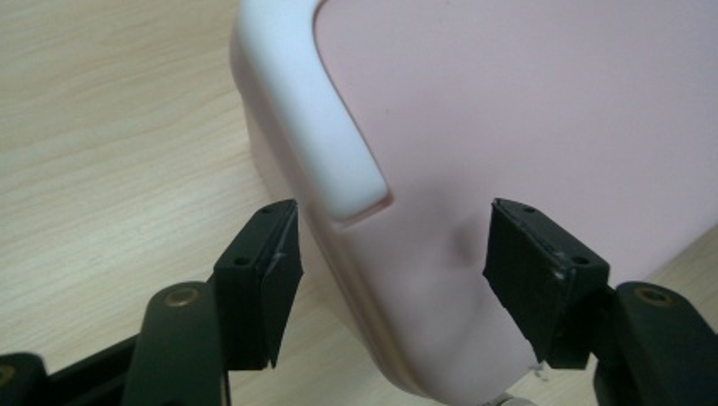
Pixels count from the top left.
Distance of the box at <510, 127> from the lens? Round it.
13 cm
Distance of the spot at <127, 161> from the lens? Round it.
23 cm
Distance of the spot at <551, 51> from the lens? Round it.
14 cm
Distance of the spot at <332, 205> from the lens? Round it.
11 cm
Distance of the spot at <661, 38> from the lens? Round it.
16 cm
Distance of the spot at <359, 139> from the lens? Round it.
11 cm
